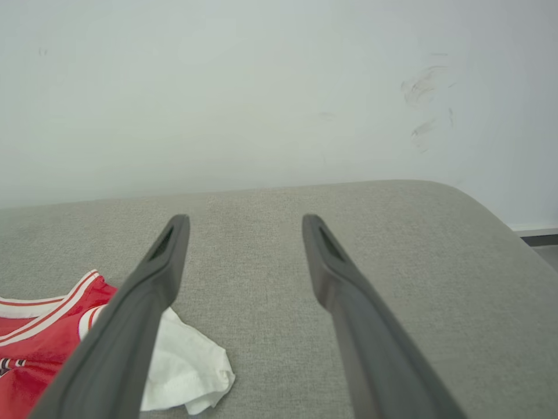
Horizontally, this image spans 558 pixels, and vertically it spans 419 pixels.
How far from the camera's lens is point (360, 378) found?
6.6 centimetres

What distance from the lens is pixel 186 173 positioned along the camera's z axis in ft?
2.129

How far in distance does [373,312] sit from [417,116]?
64.7 cm

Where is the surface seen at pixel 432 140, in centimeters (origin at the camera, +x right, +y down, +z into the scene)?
(33.2, -15.1, 65.6)

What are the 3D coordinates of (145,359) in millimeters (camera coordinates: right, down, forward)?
(-32, 36, 64)

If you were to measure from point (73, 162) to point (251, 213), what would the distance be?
50.0 centimetres

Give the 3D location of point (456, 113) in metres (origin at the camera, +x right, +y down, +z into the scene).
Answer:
(0.367, -0.201, 0.627)

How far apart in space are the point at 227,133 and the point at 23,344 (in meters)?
0.497

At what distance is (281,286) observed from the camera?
305 millimetres

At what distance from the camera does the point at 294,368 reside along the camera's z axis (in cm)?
23.9

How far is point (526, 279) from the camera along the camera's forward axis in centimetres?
32.8

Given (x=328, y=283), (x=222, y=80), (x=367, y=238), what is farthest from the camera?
(x=222, y=80)

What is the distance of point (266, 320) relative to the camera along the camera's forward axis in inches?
10.70

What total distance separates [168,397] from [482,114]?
0.747 meters

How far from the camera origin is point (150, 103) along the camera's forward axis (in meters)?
0.556

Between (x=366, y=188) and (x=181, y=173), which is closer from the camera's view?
(x=366, y=188)

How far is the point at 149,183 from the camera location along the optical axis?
0.654 metres

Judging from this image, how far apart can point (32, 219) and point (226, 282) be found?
39.6cm

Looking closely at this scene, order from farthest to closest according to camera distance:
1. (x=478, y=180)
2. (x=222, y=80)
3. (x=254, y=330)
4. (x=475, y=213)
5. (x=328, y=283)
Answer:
(x=478, y=180) > (x=222, y=80) > (x=475, y=213) > (x=254, y=330) > (x=328, y=283)

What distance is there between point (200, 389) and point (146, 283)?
17.0 centimetres

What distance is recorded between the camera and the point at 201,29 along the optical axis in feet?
1.633

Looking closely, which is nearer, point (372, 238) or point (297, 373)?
point (297, 373)

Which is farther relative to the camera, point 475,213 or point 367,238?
point 475,213
